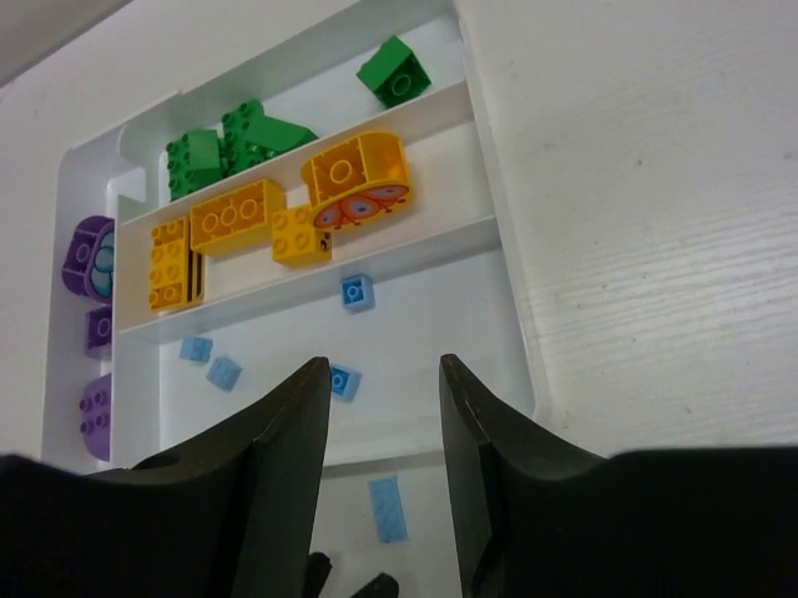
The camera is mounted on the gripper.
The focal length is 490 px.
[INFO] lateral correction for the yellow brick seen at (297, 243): Left.
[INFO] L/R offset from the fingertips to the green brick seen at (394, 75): 0.1 inches right.
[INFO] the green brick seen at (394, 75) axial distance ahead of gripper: 7.9 inches.
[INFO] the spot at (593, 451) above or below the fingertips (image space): Below.
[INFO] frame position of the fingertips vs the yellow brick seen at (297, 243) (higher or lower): Lower.
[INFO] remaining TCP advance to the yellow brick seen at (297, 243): 5.1 inches.
